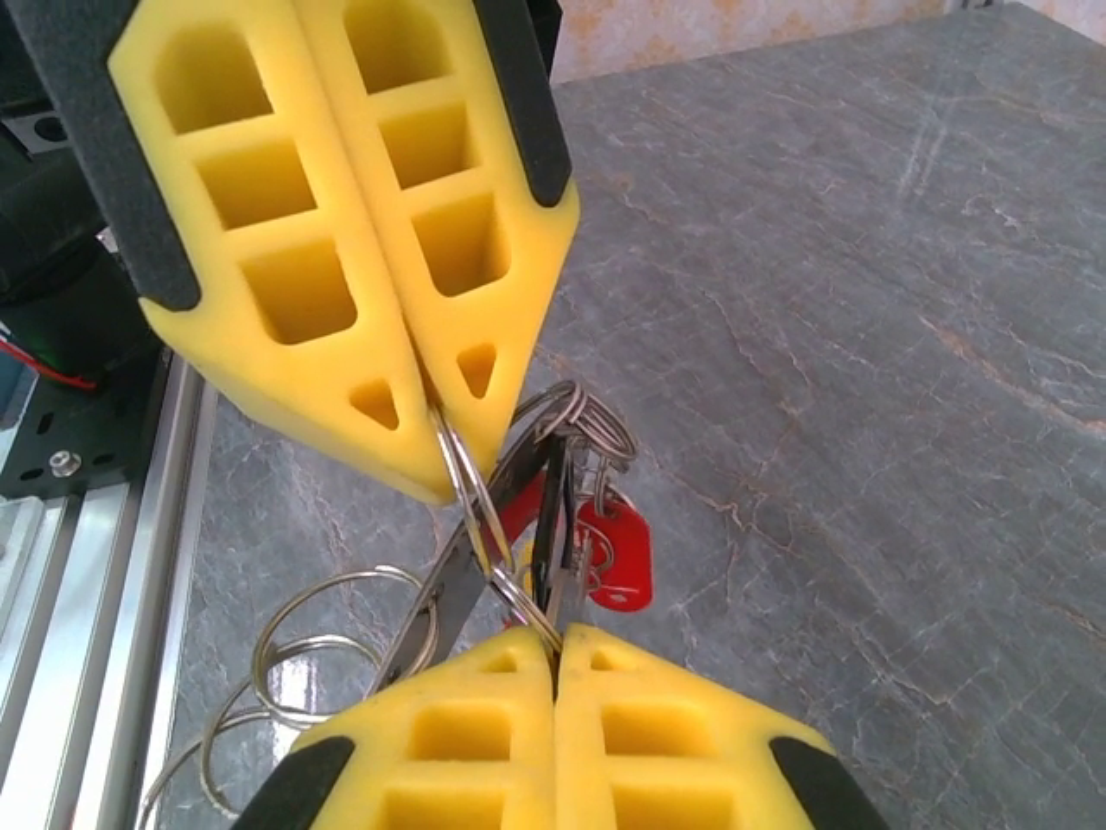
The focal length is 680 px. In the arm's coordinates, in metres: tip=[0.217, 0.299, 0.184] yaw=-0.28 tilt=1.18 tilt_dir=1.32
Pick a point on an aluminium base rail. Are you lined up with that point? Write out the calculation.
Aluminium base rail: at (71, 571)
Where the gripper would land, going straight down: below the image
Offset right in the image ≈ -0.238 m
Offset up in the image ≈ 0.113 m
Image right, in the arm's axes = (cos(yaw), sin(yaw)) = (cos(-0.28), sin(-0.28)) = (0.961, -0.276)
Image up, in the arm's axes = (-sin(yaw), cos(yaw)) = (0.276, 0.961)
Move = offset right × image right + offset up × image up = -0.238 × (0.961, -0.276) + 0.113 × (0.276, 0.961) = (-0.198, 0.174) m
New position = tip + move = (0.217, 0.299) + (-0.198, 0.174) = (0.019, 0.473) m
Length of the move = √((-0.198)² + 0.174²) = 0.264 m
Lined up (within 0.02 m)? 0.264 ≥ 0.02, so no
